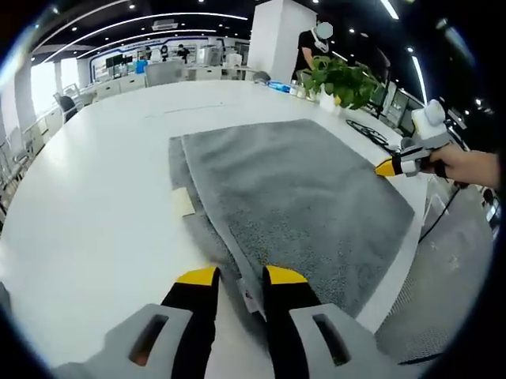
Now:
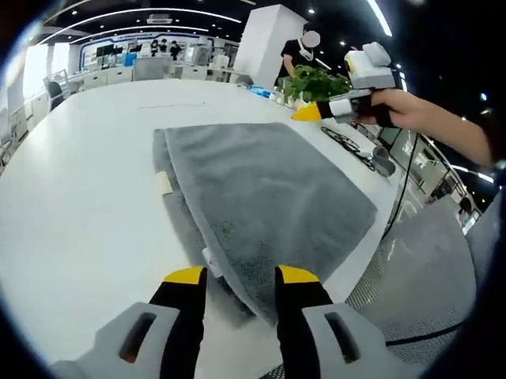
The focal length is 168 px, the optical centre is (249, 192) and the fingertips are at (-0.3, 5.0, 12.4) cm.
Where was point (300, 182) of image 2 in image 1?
[336, 185]
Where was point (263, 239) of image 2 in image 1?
[302, 259]
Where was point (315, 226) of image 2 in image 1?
[357, 237]
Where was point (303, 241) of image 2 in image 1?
[344, 255]
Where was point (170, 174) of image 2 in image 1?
[190, 189]
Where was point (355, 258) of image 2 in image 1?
[395, 270]
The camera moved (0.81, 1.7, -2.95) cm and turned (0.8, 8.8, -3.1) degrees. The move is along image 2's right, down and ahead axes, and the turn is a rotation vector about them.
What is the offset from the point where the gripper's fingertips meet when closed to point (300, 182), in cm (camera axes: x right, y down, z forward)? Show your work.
Match in image 1: (336, 185)
Lens distortion: small
Without the rotation = (336, 185) rotated by (-0.8, -8.8, 3.1) degrees = (306, 191)
Disparity in y = 191 - 182 = 9 px, too small to triangulate
Depth ≈ 27.6 cm
Right of the camera ≈ 8.7 cm
Down from the camera ≈ -1.7 cm
From the fingertips = (right, down, depth) - fingertips = (8.7, -1.7, 27.6) - (-0.3, 5.0, 12.4) = (9.0, -6.7, 15.2) cm
Is that point where the fingertips would close? no
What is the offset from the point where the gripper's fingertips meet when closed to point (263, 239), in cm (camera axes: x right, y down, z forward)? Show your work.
Match in image 1: (302, 259)
Lens distortion: too large to triangulate
Depth ≈ 17.3 cm
Right of the camera ≈ 1.5 cm
Down from the camera ≈ 5.0 cm
From the fingertips = (right, down, depth) - fingertips = (1.5, 5.0, 17.3) - (-0.3, 5.0, 12.4) = (1.8, 0.0, 4.9) cm
Is that point where the fingertips would close? no
